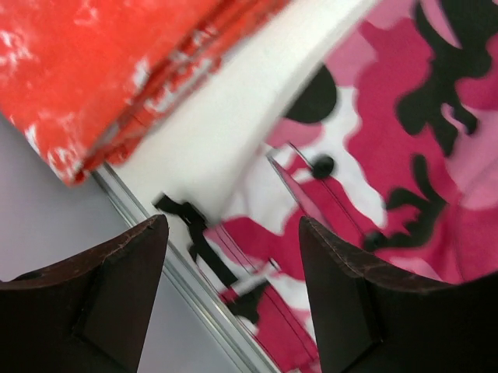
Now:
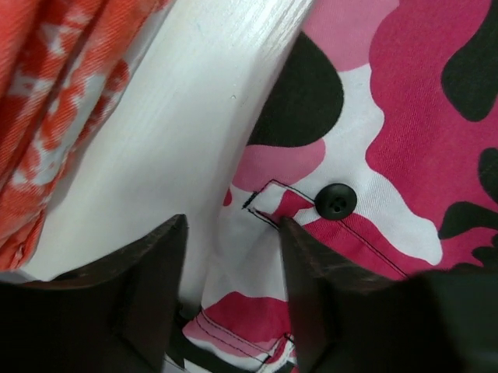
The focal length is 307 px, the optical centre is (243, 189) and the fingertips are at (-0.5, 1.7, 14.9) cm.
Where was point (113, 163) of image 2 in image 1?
[195, 116]
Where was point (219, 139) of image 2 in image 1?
[262, 112]
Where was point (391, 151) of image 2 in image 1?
[360, 142]
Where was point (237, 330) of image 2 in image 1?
[239, 242]
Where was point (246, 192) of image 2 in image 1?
[269, 146]
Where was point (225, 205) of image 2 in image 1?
[255, 154]
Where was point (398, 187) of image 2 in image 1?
[361, 166]
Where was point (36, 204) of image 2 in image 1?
[150, 122]
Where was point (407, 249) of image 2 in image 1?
[361, 209]
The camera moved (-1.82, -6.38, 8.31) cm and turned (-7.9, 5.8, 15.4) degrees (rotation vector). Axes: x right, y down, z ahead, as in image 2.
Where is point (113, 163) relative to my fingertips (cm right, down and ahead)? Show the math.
In image 1: (195, 116)
Lens distortion: small
Without the rotation = (195, 116) rotated by (7.9, -5.8, -15.4) degrees = (135, 89)
Disparity in y = 89 - 163 = -74 px
Pixels from centre = 89 - 189 = -100 px
Depth = (focal length · move down - pixels from centre · move ahead) / disparity = (307 · (-6.38) - (-100) · 8.31) / (-74) = (-1958.66 - (-831)) / (-74) = -1127.66 / (-74) = 15.2 cm
Right of the camera = (x - centre x) · depth / focal length = (113 - 243) · 15.2 / 307 = -6.4 cm
Down from the camera = (y - centre y) · depth / focal length = (163 - 189) · 15.2 / 307 = -1.3 cm
From the fingertips = (right, down, depth) - fingertips = (-6.4, -1.3, 15.2) - (-0.5, 1.7, 14.9) = (-5.9, -3.0, 0.3) cm
Between the fingers? no
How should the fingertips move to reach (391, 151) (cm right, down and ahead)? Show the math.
In image 1: (360, 142)
Lens distortion: small
Without the rotation = (360, 142) rotated by (7.9, -5.8, -15.4) degrees = (307, 74)
Disparity in x = 307 - 391 = -84 px
Pixels from centre = 307 - 243 = 64 px
Depth = (focal length · move right - pixels from centre · move ahead) / disparity = (307 · (-1.82) - 64 · 8.31) / (-84) = (-558.74 - 531.84) / (-84) = -1090.58 / (-84) = 13.0 cm
Right of the camera = (x - centre x) · depth / focal length = (391 - 243) · 13.0 / 307 = 6.3 cm
Down from the camera = (y - centre y) · depth / focal length = (151 - 189) · 13.0 / 307 = -1.6 cm
From the fingertips = (right, down, depth) - fingertips = (6.3, -1.6, 13.0) - (-0.5, 1.7, 14.9) = (6.8, -3.3, -1.9) cm
Between the fingers? no
